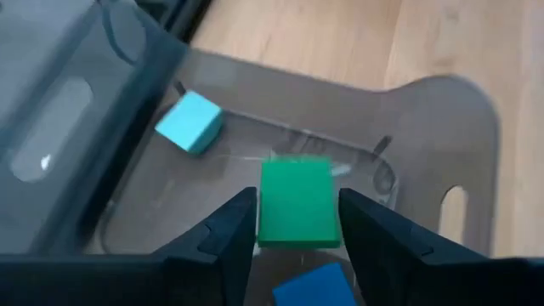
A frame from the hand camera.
Measured across, the blue block at pixel (189, 126) comes to 3.5 cm.
Comparing the blue block at pixel (189, 126) and the green block at pixel (297, 212), the smaller distance from the camera belongs to the green block.
